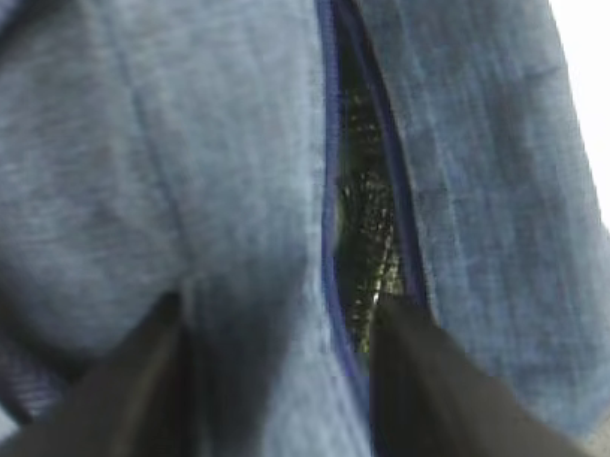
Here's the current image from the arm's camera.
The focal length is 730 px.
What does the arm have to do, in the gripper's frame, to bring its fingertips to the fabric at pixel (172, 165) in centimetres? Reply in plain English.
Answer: Expressed in the hand's own frame, the displacement to the fabric at pixel (172, 165) is 2 cm left, 4 cm up and 1 cm back.
